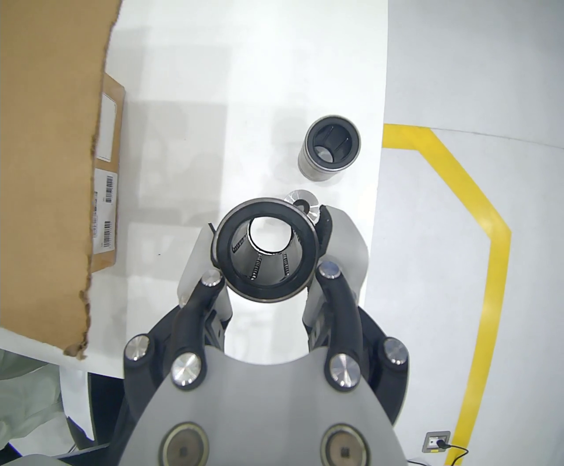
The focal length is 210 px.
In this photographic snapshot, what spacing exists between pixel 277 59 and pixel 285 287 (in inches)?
10.93

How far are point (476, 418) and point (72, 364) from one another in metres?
1.497

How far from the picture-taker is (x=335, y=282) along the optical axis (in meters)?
0.079

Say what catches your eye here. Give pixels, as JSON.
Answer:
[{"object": "metal cylinder", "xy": [264, 253]}, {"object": "small silver ring", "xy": [302, 204]}]

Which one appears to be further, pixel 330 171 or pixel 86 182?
pixel 330 171

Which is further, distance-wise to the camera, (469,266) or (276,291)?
(469,266)

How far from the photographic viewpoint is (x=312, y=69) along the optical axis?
248 mm

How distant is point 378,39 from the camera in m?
0.240

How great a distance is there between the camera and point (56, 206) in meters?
0.104

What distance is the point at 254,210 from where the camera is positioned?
104 millimetres

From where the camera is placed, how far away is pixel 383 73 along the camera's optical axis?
0.242 metres

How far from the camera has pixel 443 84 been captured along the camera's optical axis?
77.4 cm

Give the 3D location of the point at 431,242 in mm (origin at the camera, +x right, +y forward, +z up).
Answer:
(632, 799, -77)

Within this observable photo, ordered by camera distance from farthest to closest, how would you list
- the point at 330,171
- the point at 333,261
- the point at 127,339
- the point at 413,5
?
the point at 413,5, the point at 127,339, the point at 330,171, the point at 333,261

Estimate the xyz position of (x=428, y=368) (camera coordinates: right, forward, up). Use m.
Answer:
(0.660, 0.814, -0.610)

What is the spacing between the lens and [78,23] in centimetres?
9.6

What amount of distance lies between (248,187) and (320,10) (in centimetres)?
23.9

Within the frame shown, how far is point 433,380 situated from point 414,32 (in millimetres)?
1456
